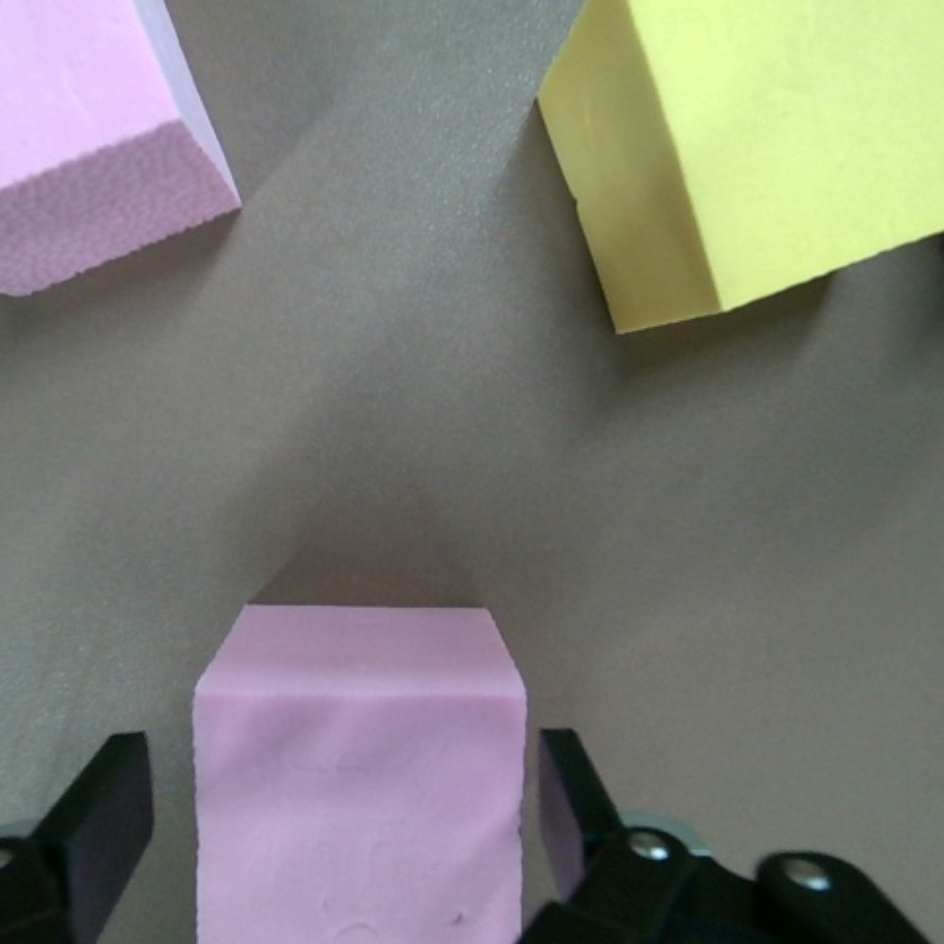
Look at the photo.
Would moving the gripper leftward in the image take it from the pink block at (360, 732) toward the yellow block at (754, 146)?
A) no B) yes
A
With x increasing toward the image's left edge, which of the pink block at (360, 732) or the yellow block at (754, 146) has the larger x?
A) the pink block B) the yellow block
A
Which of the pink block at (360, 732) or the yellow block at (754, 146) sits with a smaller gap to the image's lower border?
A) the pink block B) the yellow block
A
